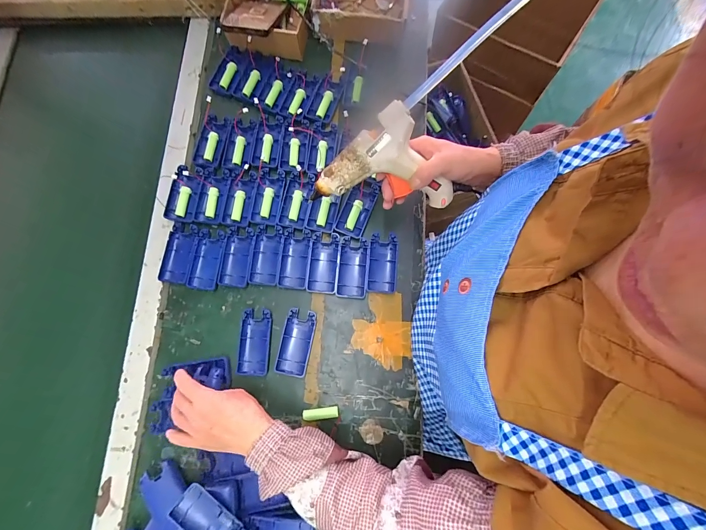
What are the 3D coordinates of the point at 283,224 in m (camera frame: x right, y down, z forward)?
(-0.110, -0.065, 0.502)

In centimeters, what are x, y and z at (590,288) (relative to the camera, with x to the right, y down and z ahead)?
(15.1, 1.5, 20.1)

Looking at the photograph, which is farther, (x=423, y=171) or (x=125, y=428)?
(x=125, y=428)

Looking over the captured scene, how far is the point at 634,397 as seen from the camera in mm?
157

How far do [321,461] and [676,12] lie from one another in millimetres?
2300

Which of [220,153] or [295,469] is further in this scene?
[220,153]

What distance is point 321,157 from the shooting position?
50.8cm

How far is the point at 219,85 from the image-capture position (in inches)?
21.70

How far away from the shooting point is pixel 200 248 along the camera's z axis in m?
0.50

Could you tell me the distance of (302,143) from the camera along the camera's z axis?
532mm

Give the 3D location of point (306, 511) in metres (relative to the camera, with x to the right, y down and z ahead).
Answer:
(-0.049, 0.262, 0.336)

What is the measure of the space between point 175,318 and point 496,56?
2.929 ft

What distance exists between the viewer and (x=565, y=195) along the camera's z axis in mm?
256

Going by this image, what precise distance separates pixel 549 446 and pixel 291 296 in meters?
0.37

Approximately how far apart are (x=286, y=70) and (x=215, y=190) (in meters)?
0.25

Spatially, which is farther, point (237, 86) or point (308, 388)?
point (237, 86)

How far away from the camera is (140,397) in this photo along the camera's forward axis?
45.7 cm

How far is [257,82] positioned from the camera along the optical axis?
563 millimetres

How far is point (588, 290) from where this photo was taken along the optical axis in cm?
20.0

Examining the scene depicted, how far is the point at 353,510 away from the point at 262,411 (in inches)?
5.90

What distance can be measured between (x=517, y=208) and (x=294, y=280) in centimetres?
32.2

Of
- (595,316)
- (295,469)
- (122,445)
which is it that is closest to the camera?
(595,316)

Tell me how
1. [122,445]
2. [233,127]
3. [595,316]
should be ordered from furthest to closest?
[233,127] > [122,445] > [595,316]
